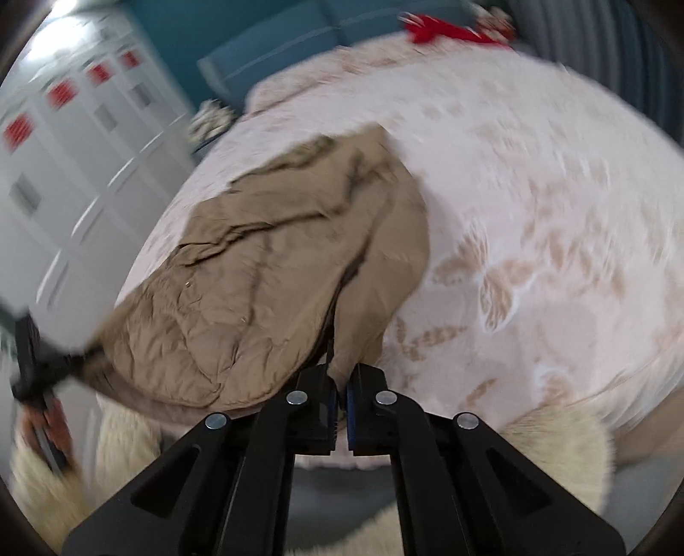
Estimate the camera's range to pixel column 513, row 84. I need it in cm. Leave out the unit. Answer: 48.2
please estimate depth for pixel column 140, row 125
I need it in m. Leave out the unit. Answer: 1.222
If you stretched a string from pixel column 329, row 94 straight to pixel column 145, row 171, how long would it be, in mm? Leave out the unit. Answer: 1315
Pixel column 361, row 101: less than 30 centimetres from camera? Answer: no
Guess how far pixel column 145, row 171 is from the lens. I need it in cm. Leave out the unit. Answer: 129.3
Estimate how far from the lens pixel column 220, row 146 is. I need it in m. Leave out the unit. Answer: 1.123
